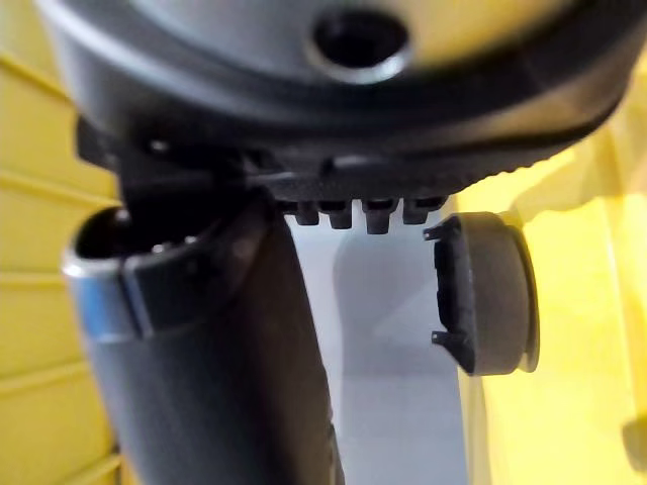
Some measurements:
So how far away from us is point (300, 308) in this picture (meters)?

0.073 m

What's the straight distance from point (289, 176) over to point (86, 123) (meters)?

0.049 m

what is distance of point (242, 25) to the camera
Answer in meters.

0.044 m

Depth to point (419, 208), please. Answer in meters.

0.105 m

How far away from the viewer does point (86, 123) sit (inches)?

2.7 in

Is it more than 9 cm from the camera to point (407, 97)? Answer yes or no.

No

